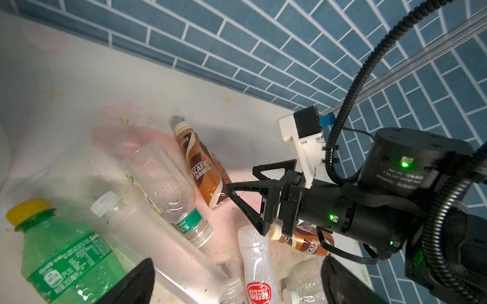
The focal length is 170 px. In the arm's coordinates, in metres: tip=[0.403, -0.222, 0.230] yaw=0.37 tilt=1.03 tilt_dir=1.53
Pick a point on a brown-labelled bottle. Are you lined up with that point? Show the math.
Brown-labelled bottle: pixel (210, 176)
Where the gripper would land if lowered straight down: (152, 257)
Error right in the image ≈ 0.059 m
Error up in the image ≈ 0.117 m
Image right, in the arm's axes = (cos(yaw), sin(yaw)) = (cos(0.37), sin(0.37)) = (0.932, 0.362)
Image up, in the arm's axes = (-sin(yaw), cos(yaw)) = (-0.362, 0.932)
Move = error right · image right + error up · image up = 0.059 · (0.932, 0.362) + 0.117 · (-0.362, 0.932) = (0.013, 0.130) m
New position = tip + move = (0.403, -0.222) + (0.013, 0.130) = (0.416, -0.092) m
Distance to move = √(0.013² + 0.130²) = 0.131 m
Lined up (within 0.02 m)? 0.131 ≥ 0.02, so no
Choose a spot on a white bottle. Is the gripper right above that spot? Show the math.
White bottle: pixel (261, 283)
Where the gripper would land if lowered straight down: (152, 257)
Error right in the image ≈ 0.172 m
Error up in the image ≈ -0.039 m
Image right, in the arm's axes = (cos(yaw), sin(yaw)) = (cos(0.37), sin(0.37)) = (0.932, 0.362)
Image up, in the arm's axes = (-sin(yaw), cos(yaw)) = (-0.362, 0.932)
Move = error right · image right + error up · image up = 0.172 · (0.932, 0.362) + (-0.039) · (-0.362, 0.932) = (0.174, 0.026) m
New position = tip + move = (0.403, -0.222) + (0.174, 0.026) = (0.577, -0.196) m
Distance to move = √(0.174² + 0.026²) = 0.176 m
Lined up (within 0.02 m)? 0.176 ≥ 0.02, so no
